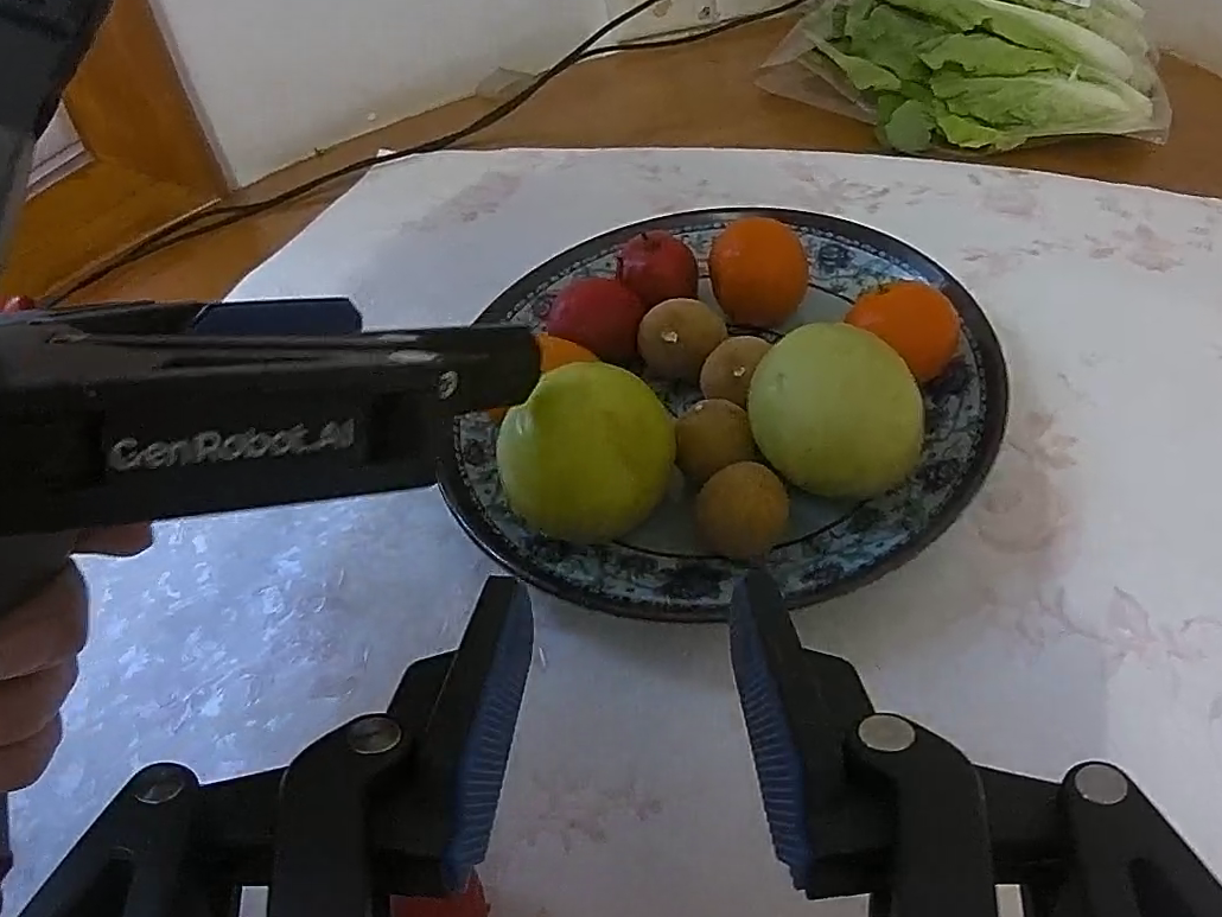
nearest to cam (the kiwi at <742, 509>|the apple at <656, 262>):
kiwi
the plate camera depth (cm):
17.8
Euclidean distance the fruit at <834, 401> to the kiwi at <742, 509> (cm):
3.4
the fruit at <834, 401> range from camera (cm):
17.0
